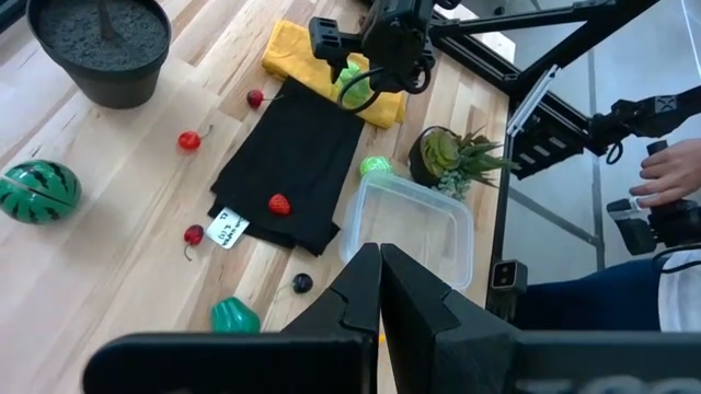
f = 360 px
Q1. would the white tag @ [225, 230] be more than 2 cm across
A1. yes

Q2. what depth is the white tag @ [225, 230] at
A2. Approximately 43.0 cm.

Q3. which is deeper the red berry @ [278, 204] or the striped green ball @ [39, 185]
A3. The red berry is the farther one.

